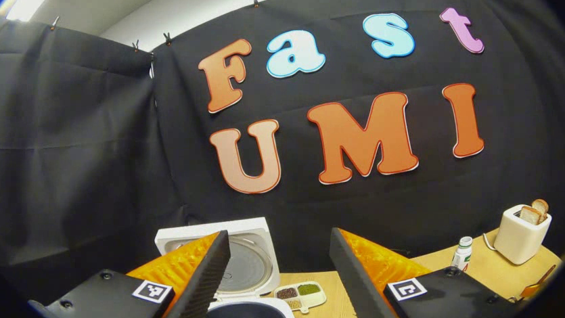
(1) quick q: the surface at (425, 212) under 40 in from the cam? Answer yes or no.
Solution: Yes
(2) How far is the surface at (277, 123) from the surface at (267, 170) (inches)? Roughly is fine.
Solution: 8 in
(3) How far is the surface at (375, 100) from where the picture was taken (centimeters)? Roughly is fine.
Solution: 66 cm
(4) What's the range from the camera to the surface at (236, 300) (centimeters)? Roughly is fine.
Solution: 41 cm
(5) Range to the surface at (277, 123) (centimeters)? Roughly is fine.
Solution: 80 cm
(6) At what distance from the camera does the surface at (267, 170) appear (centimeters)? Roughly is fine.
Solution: 84 cm
